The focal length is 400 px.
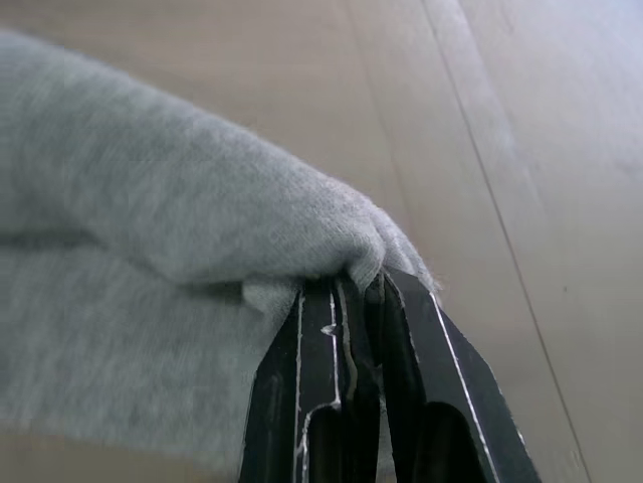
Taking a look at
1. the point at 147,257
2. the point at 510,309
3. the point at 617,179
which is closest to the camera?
the point at 147,257

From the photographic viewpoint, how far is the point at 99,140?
0.079 meters

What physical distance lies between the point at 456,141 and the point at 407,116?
0.020 metres

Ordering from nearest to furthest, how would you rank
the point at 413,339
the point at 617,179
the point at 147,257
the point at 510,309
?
the point at 413,339
the point at 147,257
the point at 510,309
the point at 617,179

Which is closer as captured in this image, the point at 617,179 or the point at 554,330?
the point at 554,330

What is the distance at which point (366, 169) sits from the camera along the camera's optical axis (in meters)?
0.120

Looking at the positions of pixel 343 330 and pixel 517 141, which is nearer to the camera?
pixel 343 330

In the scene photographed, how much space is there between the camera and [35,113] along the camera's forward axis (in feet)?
0.264

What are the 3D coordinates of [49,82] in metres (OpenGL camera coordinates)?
(-0.058, 0.034, -0.083)

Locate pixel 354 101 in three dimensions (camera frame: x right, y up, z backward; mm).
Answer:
(11, 46, -130)

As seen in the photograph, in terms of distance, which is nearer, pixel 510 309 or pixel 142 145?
pixel 142 145

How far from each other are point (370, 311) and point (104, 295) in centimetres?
6.1

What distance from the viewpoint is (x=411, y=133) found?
0.133m

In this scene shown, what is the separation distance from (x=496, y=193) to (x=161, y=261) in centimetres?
11.0

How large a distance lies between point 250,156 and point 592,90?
0.549 feet

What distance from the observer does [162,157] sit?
79mm

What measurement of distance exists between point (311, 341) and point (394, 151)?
0.267 feet

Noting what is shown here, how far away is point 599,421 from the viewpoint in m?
0.117

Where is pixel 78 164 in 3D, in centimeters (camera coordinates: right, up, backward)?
(-5.1, 1.6, -8.1)

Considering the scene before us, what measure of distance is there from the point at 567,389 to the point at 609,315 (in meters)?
0.034

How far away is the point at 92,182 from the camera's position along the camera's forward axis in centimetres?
8.2

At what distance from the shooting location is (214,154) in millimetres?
80

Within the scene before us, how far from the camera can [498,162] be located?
0.462 ft
